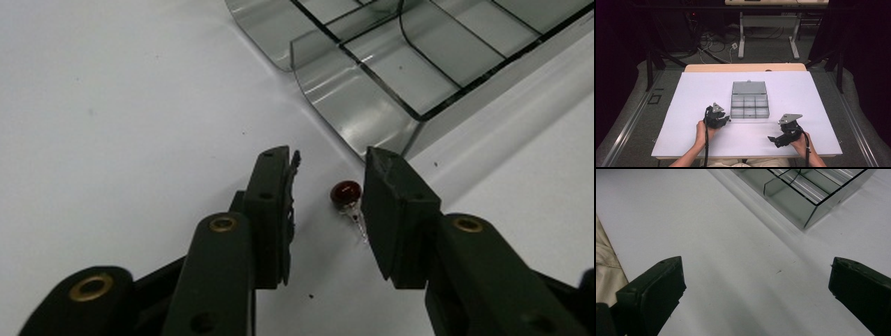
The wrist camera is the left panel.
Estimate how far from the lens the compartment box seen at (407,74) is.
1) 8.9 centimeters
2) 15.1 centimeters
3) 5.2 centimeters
2
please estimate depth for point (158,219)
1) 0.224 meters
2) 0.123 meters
2
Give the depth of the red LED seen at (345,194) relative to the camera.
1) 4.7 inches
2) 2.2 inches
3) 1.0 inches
1
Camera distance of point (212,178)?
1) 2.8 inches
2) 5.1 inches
2
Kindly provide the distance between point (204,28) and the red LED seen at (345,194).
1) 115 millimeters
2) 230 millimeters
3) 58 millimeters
1
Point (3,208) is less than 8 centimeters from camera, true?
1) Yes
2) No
2
